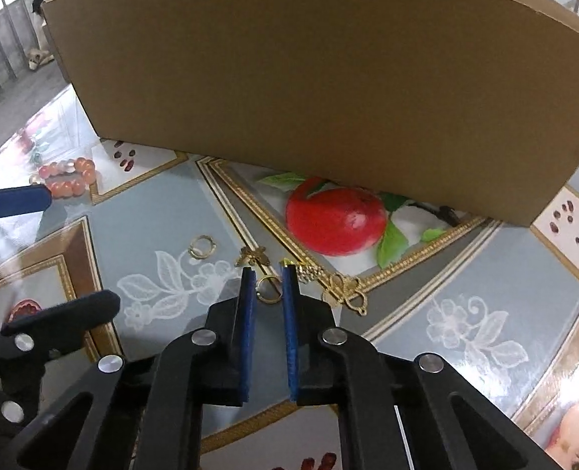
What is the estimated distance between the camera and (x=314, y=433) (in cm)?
9.7

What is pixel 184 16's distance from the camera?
0.093m

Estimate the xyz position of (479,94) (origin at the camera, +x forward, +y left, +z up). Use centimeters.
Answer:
(8.8, -7.1, 4.9)

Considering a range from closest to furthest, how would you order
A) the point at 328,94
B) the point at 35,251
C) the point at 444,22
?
the point at 444,22
the point at 328,94
the point at 35,251

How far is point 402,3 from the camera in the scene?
0.231 feet

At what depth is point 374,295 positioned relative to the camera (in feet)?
0.416

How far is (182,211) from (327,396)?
0.117 m

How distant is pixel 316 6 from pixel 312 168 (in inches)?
3.34

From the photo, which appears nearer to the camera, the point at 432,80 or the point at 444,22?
the point at 444,22

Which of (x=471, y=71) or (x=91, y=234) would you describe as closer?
(x=471, y=71)

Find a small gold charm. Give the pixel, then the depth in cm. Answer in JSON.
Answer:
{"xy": [253, 257], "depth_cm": 13.7}

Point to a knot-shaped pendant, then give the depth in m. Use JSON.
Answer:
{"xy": [343, 292], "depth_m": 0.127}

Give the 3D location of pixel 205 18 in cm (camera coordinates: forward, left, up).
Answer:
(9.2, 3.1, 8.1)

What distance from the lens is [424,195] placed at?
0.146 m

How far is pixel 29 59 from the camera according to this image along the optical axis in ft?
4.276

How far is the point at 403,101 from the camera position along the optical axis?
0.104 m

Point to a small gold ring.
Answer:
[268,290]

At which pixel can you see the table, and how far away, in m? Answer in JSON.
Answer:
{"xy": [175, 235], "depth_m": 0.144}

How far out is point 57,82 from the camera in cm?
117.6

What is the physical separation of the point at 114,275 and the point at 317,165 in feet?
0.376

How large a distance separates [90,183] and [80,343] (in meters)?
0.112
